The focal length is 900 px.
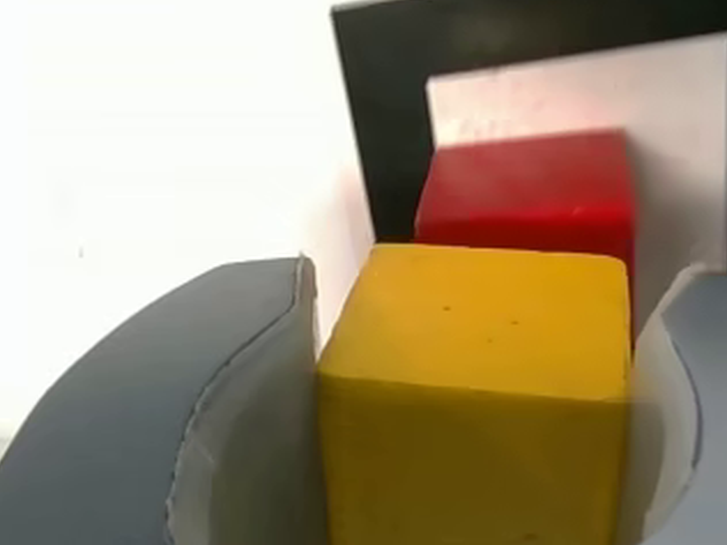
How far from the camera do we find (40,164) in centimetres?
22.4

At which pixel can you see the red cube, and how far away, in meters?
(527, 189), 0.180 meters

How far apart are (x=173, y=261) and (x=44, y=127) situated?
0.045m

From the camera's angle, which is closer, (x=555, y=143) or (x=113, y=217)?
(x=555, y=143)

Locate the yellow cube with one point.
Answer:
(475, 417)

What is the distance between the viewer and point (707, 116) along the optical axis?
0.635ft

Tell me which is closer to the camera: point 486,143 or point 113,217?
point 486,143

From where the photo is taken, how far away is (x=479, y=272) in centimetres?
13.7

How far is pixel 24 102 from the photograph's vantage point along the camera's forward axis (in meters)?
0.216

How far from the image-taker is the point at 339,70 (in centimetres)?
20.1

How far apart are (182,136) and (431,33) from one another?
63 millimetres

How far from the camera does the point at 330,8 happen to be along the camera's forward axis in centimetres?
19.5

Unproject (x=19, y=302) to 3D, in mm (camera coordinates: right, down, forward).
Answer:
(-96, 8, 245)

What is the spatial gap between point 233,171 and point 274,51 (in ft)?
0.101

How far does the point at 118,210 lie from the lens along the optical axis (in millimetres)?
226

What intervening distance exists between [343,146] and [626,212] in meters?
0.069

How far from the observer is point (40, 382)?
25.8 centimetres

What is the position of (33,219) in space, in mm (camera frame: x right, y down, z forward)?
(-86, -14, 232)
